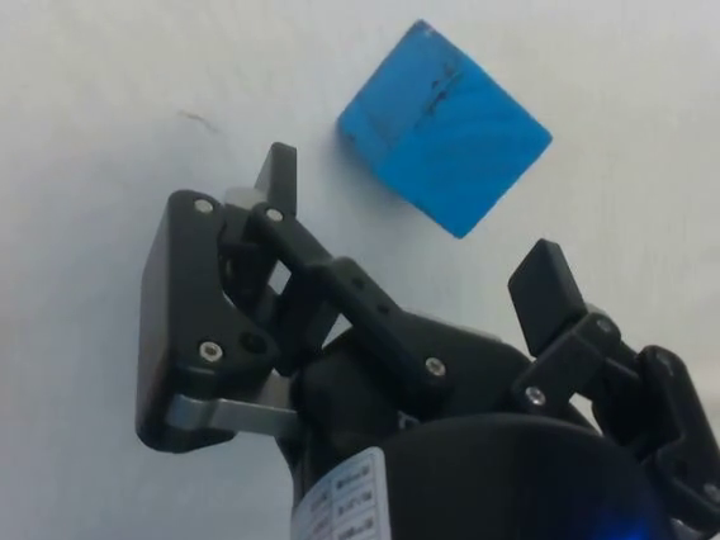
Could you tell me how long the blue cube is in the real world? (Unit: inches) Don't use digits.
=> Three inches.
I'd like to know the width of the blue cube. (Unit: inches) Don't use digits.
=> Two inches.
